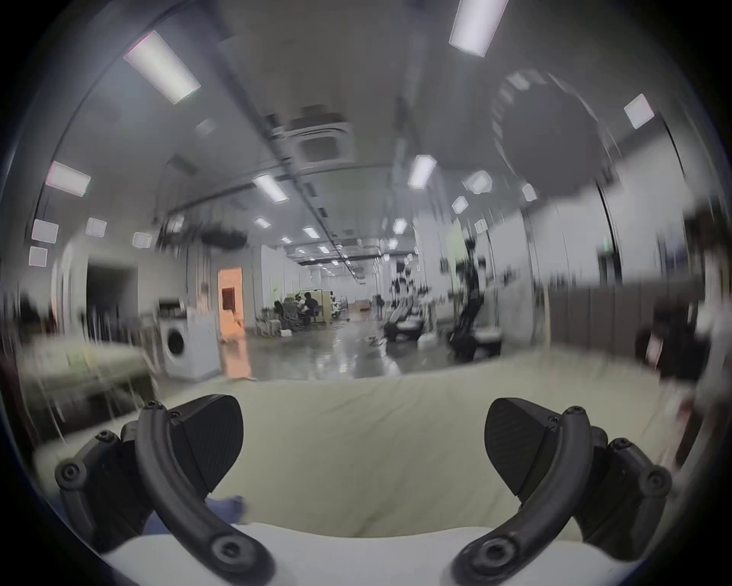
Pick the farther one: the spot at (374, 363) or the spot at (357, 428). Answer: spot at (374, 363)
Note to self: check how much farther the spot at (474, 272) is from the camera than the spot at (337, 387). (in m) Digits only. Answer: 1.72
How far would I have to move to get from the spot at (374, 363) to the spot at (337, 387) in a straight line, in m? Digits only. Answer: 2.07
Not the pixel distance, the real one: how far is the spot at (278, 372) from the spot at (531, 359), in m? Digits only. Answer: 2.52
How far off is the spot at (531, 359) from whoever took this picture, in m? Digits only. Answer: 1.02
